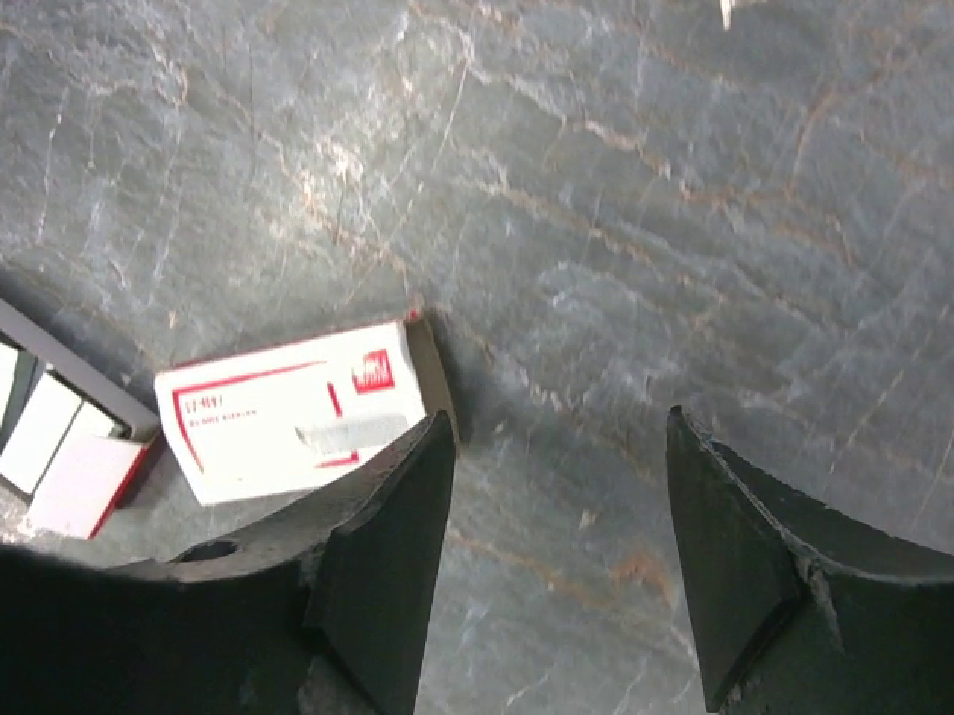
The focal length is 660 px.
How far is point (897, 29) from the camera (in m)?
0.14
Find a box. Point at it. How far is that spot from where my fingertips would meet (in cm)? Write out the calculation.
Where the fingertips would meet: at (557, 427), depth ≈ 15.0 cm
Box: at (280, 415), depth ≈ 15.7 cm
Forward = object depth - fingertip depth = 15.7 - 15.0 = 0.7 cm
Right of the fingertips ≈ -6.7 cm
Down from the fingertips ≈ -0.2 cm
Straight-line distance = √(forward² + right² + down²) = √(0.7² + (-6.7)² + (-0.2)²) = 6.7 cm
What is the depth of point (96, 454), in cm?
17.0
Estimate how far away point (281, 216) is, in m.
0.17
